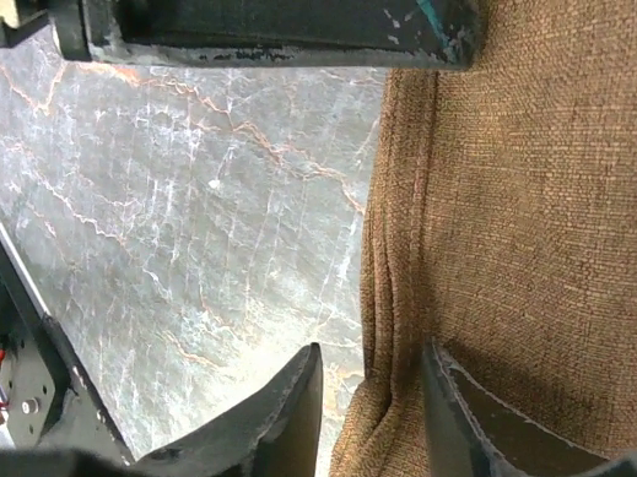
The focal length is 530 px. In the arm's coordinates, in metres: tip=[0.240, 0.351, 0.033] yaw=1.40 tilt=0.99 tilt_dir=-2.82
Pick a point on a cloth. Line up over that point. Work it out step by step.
Cloth: pixel (544, 147)
Spot straight below the gripper: (386, 352)
Offset right in the picture: about 0.046 m
Offset up in the picture: about 0.054 m
Picture right, in the arm's axes = (cos(yaw), sin(yaw)) = (cos(1.40), sin(1.40)) = (0.170, 0.985)
Picture up, in the arm's axes = (-sin(yaw), cos(yaw)) = (-0.985, 0.170)
Move = offset right * picture right + offset up * picture up = 0.046 * (0.170, 0.985) + 0.054 * (-0.985, 0.170) = (-0.045, 0.054) m
Target = tip + move = (0.240, 0.351) + (-0.045, 0.054) = (0.195, 0.405) m
Distance to move = sqrt((-0.045)^2 + 0.054^2) = 0.070 m
Already lined up (within 0.02 m)? 0.070 >= 0.02, so no
